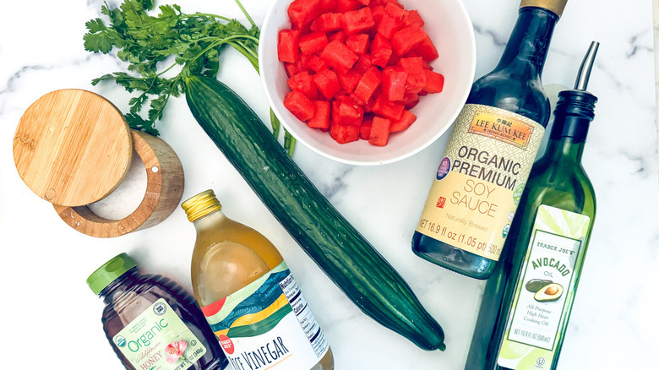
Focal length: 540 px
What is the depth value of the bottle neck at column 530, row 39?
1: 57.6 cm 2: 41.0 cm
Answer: 2
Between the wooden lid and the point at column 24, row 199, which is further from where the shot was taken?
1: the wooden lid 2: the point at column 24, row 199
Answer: 2
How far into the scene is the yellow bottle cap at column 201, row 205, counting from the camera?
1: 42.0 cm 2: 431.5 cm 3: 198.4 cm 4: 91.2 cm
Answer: 1
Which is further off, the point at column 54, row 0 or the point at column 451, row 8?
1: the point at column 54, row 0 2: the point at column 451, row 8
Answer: 1
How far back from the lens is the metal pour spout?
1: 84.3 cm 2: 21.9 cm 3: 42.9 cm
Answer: 3
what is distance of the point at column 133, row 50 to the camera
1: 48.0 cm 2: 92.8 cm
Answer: 1
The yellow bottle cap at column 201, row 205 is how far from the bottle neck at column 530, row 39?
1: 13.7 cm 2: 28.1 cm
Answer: 2
